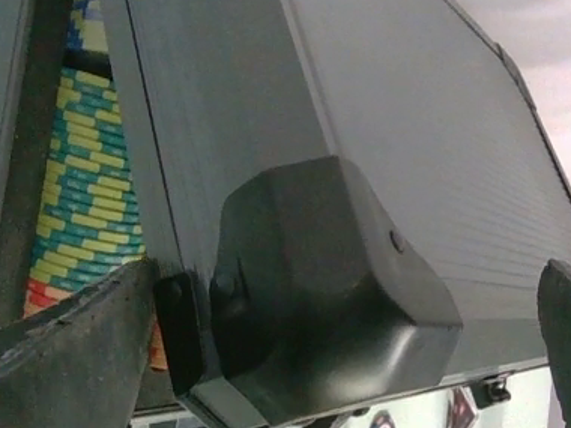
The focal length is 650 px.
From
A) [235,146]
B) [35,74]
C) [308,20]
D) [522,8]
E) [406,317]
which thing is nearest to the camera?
[406,317]

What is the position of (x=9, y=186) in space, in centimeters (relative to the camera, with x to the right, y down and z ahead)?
(-8.1, -0.8, 20.1)

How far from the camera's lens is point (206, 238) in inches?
5.56

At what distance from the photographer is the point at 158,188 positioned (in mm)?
153

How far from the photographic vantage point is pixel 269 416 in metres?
0.131

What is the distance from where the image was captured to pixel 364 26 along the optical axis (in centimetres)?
21.7

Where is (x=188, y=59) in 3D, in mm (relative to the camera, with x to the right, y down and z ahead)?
(-23, -37, 158)

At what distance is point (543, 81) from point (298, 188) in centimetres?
60.9

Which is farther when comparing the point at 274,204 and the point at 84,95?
the point at 84,95

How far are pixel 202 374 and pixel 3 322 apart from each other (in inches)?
3.75

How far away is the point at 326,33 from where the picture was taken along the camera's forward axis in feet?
0.593

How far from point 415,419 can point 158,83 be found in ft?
1.482

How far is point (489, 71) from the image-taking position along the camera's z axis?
0.386 metres

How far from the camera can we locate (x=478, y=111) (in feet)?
1.011

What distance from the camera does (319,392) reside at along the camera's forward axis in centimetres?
12.3

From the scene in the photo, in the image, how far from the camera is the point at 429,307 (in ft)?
0.436

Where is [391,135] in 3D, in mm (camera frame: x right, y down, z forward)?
(32, -24, 192)

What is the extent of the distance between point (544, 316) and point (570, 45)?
533 millimetres

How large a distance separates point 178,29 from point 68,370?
0.091 meters

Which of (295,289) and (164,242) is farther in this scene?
(164,242)

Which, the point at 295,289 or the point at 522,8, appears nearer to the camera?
the point at 295,289

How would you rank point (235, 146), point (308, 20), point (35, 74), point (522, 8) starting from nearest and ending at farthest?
point (235, 146) < point (308, 20) < point (35, 74) < point (522, 8)
